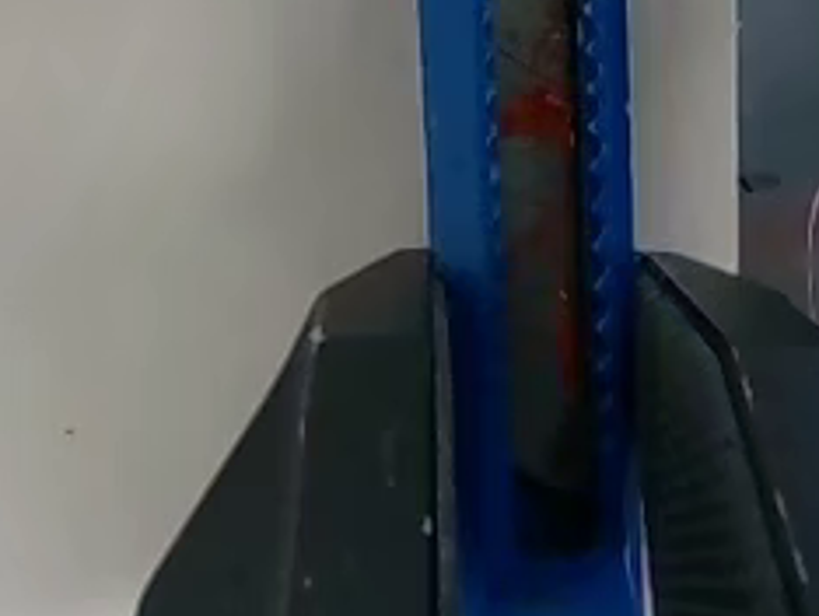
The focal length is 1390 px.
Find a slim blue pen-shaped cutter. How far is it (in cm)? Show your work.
Pixel: (516, 36)
Edge pixels: (423, 49), (623, 42)
Apparent size = √((623 − 423)² + (49 − 42)²) = 200 px
Actual size ≈ 1.4 cm
Distance from the camera = focal length × actual size ÷ apparent size = 1390 × 1.4 ÷ 200 = 9.7 cm
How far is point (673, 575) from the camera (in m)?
0.082
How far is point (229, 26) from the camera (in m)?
0.112
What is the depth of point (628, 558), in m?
0.096
